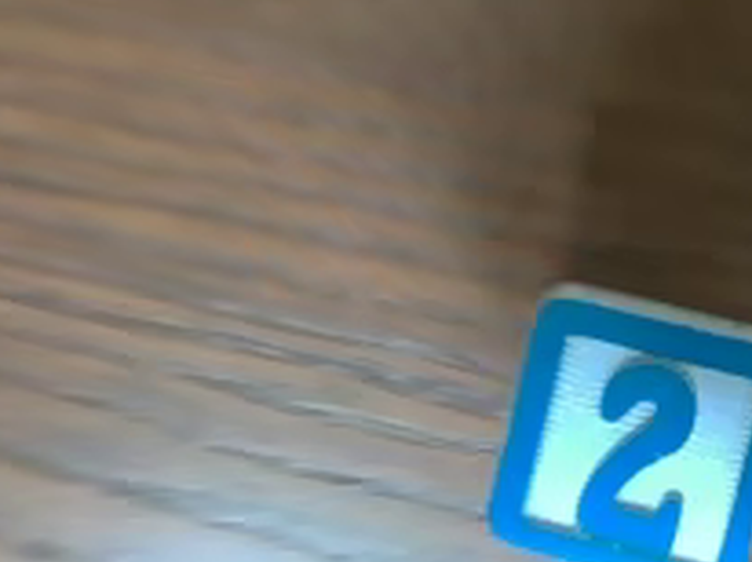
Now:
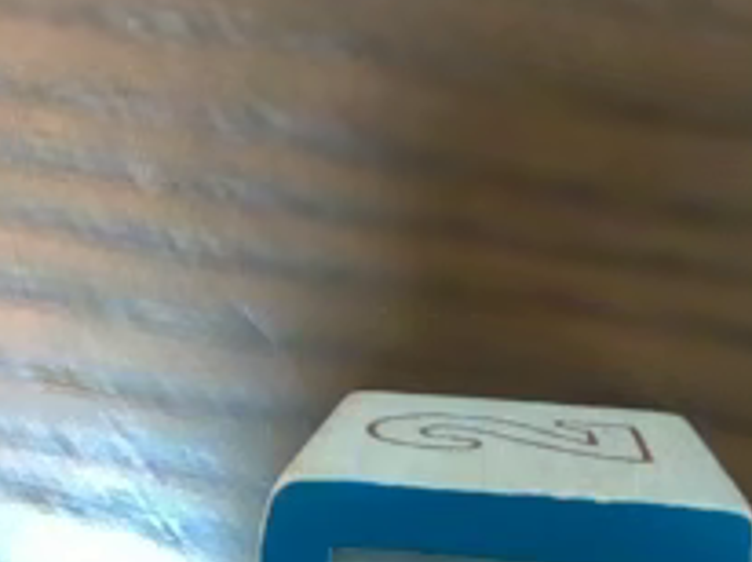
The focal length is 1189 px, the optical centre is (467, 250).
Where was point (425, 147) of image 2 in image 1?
[608, 165]
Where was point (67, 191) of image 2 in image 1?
[386, 190]
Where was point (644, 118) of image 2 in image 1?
[746, 147]
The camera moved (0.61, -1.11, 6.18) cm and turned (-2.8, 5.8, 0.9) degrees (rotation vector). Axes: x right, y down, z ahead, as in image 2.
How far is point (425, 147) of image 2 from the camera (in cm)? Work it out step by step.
Same point in image 1: (608, 165)
Lens distortion: small
Corrected for the turn = (608, 165) rotated by (2.8, -5.8, -0.9) degrees = (486, 106)
Disparity in x = 486 − 425 = 61 px
Pixels from centre = 486 − 467 = 19 px
Depth = (focal length × move right − pixels from centre × move ahead) / disparity = (1189 × 0.61 − 19 × 6.18) / 61 = (725.29 − 117.42) / 61 = 607.87 / 61 = 10.0 cm
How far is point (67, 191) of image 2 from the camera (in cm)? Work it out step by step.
Same point in image 1: (386, 190)
Lens distortion: small
Corrected for the turn = (386, 190) rotated by (2.8, -5.8, -0.9) degrees = (262, 133)
Disparity in x = 262 − 67 = 195 px
Pixels from centre = 262 − 467 = -205 px
Depth = (focal length × move right − pixels from centre × move ahead) / disparity = (1189 × 0.61 − (-205) × 6.18) / 195 = (725.29 − (-1266.9)) / 195 = 1992.19 / 195 = 10.2 cm
